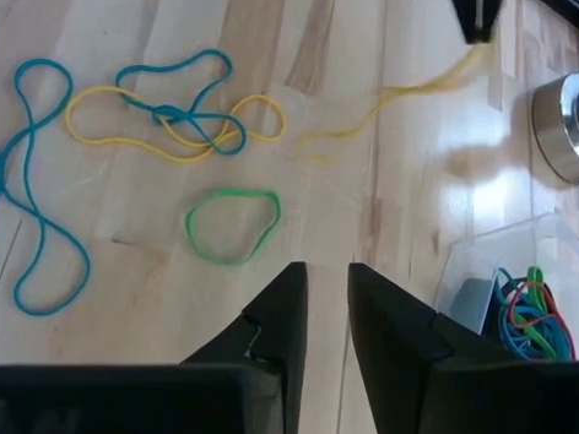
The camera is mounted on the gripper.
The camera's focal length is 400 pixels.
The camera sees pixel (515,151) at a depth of 0.423 m.
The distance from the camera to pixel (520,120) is 0.439 m.
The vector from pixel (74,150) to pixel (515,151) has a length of 0.416 m.
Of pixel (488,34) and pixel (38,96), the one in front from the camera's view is pixel (488,34).
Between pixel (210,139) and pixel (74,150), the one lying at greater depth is pixel (210,139).
